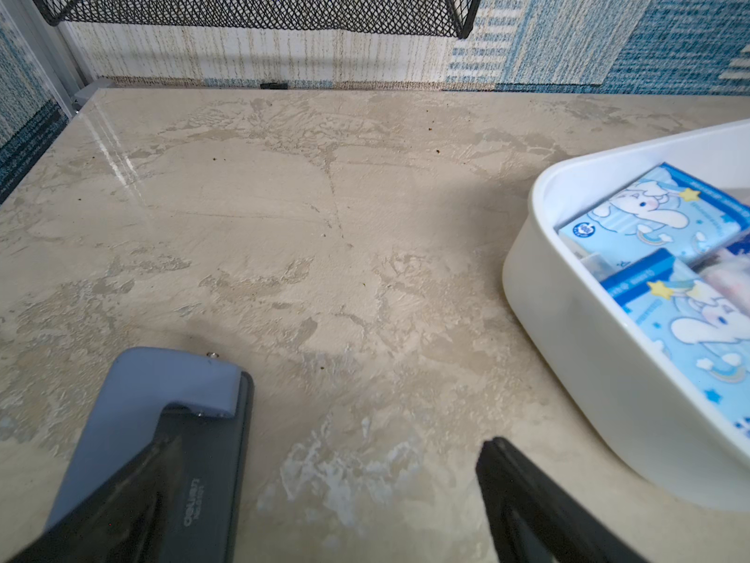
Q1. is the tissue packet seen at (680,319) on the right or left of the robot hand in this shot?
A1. right

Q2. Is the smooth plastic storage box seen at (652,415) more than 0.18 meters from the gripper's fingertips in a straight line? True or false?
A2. false

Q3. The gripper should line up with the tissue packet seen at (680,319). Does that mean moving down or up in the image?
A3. up

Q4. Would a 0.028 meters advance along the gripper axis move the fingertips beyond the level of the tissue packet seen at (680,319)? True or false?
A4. false

